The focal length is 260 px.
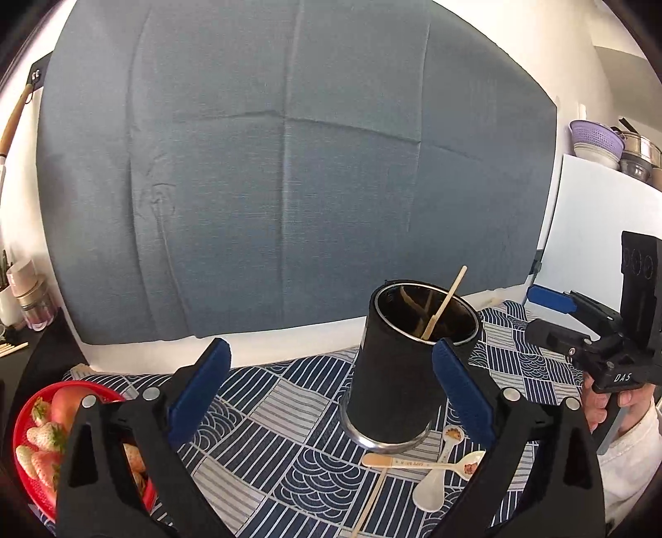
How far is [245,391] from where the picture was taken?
0.922 feet

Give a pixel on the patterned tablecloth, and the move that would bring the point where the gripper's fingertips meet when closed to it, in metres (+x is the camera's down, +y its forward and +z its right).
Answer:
(265, 409), offset (0.132, 0.133, -0.077)

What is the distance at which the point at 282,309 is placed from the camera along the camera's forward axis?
0.380 metres

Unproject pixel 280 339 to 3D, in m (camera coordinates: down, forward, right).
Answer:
(0.109, 0.382, -0.078)

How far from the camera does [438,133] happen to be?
339 mm

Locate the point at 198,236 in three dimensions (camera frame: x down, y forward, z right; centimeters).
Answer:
(-4.1, 28.6, -16.3)

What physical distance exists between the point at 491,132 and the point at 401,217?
0.283m

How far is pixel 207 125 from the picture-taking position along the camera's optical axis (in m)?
0.233

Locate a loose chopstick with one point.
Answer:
[372,501]

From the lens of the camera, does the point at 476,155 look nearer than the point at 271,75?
No

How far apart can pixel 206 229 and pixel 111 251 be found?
14.6 centimetres

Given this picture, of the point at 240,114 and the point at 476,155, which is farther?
the point at 476,155

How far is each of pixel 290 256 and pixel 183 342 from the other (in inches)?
8.59

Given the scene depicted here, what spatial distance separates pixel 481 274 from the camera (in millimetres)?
539

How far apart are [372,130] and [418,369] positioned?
11.54 inches

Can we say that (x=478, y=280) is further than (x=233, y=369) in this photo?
Yes

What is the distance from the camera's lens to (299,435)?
23.7 centimetres

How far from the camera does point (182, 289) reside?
0.307m

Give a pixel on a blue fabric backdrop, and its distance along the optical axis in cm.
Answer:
(290, 186), 30.0 cm

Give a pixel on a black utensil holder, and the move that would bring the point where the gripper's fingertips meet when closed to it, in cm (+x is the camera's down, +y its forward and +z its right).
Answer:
[397,372], offset (4.7, 5.4, 5.4)

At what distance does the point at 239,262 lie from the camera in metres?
0.321
